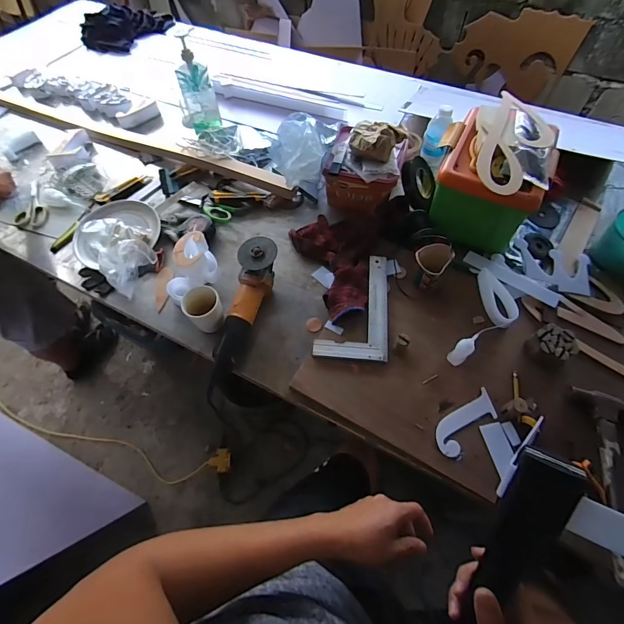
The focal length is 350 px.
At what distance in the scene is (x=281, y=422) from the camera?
1.374 meters

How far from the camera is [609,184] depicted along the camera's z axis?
915 mm

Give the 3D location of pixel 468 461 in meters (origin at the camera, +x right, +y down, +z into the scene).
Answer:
(0.267, 0.253, 0.619)

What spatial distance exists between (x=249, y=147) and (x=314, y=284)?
1.614ft

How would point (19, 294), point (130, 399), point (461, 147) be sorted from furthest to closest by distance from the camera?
point (130, 399) → point (19, 294) → point (461, 147)

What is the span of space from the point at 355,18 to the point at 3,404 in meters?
2.336

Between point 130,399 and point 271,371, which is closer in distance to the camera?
point 271,371

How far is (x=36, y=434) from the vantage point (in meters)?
1.353

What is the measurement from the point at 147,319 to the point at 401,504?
2.064 ft

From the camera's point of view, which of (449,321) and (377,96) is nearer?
(449,321)

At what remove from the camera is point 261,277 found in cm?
75.2

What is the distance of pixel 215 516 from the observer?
4.077 ft

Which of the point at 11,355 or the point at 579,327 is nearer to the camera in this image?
the point at 579,327

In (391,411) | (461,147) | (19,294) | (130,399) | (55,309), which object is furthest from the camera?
(130,399)

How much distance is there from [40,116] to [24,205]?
524mm

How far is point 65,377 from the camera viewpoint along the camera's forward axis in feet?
4.860

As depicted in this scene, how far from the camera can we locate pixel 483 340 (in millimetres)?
739

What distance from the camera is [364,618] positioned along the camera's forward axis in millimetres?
486

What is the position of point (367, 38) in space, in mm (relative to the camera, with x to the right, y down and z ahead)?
(282, -1393, 1708)

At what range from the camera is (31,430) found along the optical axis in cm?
135.6

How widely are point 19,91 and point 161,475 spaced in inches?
57.46

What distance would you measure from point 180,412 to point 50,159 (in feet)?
3.150

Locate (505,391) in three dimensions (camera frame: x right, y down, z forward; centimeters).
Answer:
(36.9, 14.9, 68.1)
